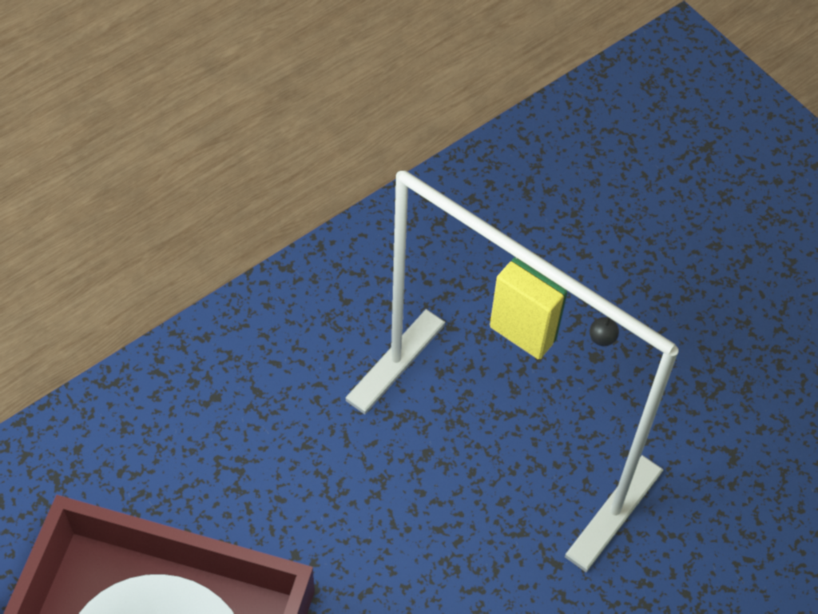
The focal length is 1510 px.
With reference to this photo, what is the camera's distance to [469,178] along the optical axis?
201.7 cm

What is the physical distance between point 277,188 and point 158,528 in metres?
1.230

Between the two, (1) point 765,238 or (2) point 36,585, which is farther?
(1) point 765,238

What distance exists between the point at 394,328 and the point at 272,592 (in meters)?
0.336

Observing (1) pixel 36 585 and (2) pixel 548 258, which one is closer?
(1) pixel 36 585

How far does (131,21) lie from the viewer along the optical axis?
9.869 ft

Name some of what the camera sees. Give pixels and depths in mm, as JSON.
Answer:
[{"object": "ball", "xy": [604, 332], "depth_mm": 1478}]

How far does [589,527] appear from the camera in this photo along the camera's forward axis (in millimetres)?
1751

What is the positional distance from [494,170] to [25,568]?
804 millimetres

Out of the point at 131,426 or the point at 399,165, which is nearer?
the point at 131,426

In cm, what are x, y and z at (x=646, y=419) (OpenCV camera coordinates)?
(24.3, 11.5, 154.9)

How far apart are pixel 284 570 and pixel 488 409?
1.121 feet

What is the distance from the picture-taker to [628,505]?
176.6 centimetres

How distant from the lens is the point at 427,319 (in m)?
1.890

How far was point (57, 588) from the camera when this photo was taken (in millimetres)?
1707

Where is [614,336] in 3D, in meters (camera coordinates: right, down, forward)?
(0.201, 0.029, 1.481)

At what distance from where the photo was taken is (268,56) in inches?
116.97

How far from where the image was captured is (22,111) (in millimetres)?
2886
